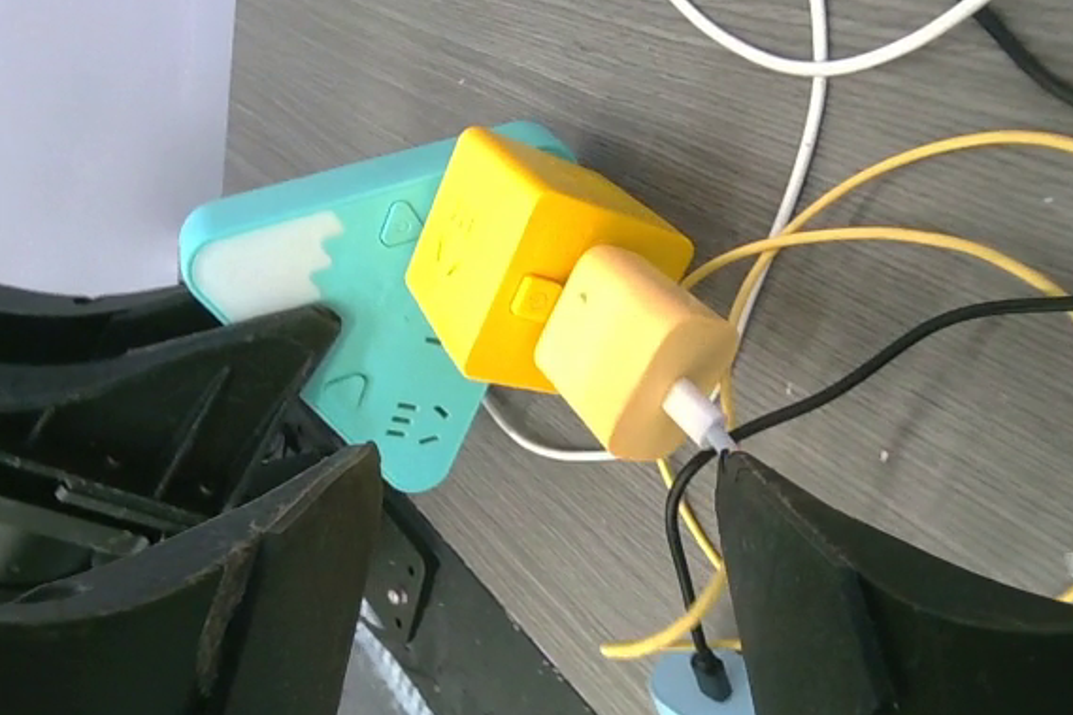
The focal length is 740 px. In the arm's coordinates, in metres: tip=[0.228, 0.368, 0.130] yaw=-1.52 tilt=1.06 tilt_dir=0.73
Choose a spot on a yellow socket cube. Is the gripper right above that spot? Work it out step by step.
Yellow socket cube: pixel (519, 214)
Where the gripper would land: (788, 412)
Gap right in the picture ≈ -0.043 m
Gap up in the picture ≈ 0.054 m
Picture right, in the arm's axes = (cos(yaw), sin(yaw)) = (cos(-1.52), sin(-1.52)) = (0.051, -0.999)
Picture up, in the arm's axes = (-sin(yaw), cos(yaw)) = (0.999, 0.051)
Move = gap right · picture right + gap up · picture up = -0.043 · (0.051, -0.999) + 0.054 · (0.999, 0.051) = (0.052, 0.046) m
Target = tip + move = (0.228, 0.368) + (0.052, 0.046) = (0.280, 0.414) m
Length of the move = √(0.052² + 0.046²) = 0.069 m
Lined up (within 0.02 m)? 0.069 ≥ 0.02, so no
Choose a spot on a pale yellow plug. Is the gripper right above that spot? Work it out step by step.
Pale yellow plug: pixel (627, 332)
Where the gripper would land: (788, 412)
Gap right in the picture ≈ -0.012 m
Gap up in the picture ≈ 0.025 m
Picture right, in the arm's axes = (cos(yaw), sin(yaw)) = (cos(-1.52), sin(-1.52)) = (0.051, -0.999)
Picture up, in the arm's axes = (-sin(yaw), cos(yaw)) = (0.999, 0.051)
Move = gap right · picture right + gap up · picture up = -0.012 · (0.051, -0.999) + 0.025 · (0.999, 0.051) = (0.024, 0.013) m
Target = tip + move = (0.228, 0.368) + (0.024, 0.013) = (0.252, 0.381) m
Length of the move = √(0.024² + 0.013²) = 0.027 m
Lined up (within 0.02 m)? 0.027 ≥ 0.02, so no
